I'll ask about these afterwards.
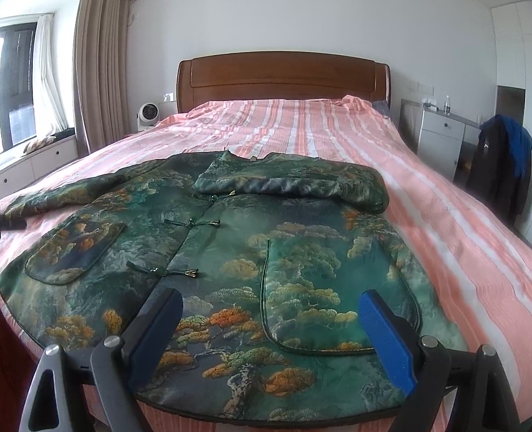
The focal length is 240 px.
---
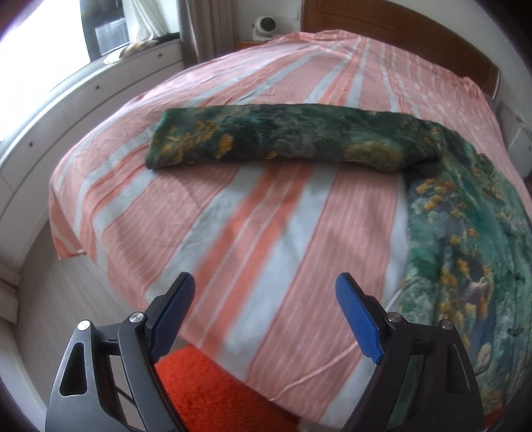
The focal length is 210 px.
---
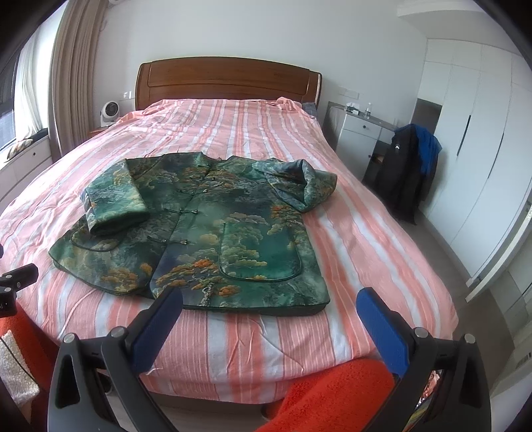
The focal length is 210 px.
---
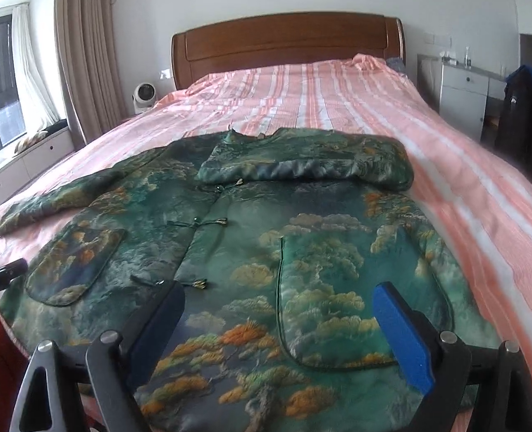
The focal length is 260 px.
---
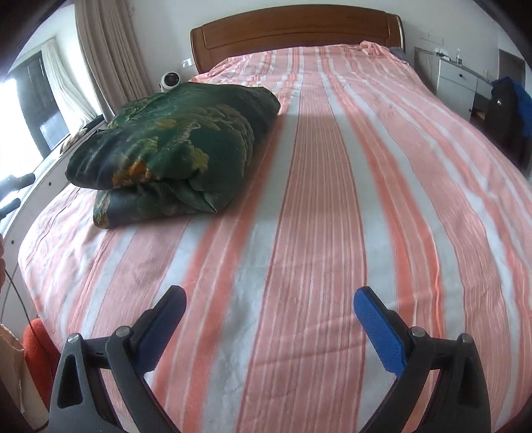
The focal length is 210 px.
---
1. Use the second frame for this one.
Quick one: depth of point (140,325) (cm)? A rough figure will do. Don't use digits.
Six centimetres.
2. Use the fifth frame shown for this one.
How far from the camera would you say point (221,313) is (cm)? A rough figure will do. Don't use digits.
Sixteen centimetres.
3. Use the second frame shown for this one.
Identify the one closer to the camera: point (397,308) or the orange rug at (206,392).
The orange rug at (206,392).
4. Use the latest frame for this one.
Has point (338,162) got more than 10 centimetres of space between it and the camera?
Yes.
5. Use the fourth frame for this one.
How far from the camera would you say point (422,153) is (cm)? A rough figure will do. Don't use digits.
Forty-eight centimetres.
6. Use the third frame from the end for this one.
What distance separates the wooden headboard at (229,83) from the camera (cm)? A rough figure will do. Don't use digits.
One hundred fifty-two centimetres.
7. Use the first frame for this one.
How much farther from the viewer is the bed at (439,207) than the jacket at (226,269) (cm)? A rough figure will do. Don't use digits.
Eighteen centimetres.
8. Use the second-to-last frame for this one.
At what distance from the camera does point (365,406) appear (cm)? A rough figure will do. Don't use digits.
Twelve centimetres.
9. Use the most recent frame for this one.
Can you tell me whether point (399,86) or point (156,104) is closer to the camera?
Point (156,104).
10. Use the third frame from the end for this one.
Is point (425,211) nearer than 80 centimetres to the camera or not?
No.
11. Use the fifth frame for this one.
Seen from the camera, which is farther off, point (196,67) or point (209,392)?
Point (196,67).
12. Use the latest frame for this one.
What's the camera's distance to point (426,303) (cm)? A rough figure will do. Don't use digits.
Thirteen centimetres.
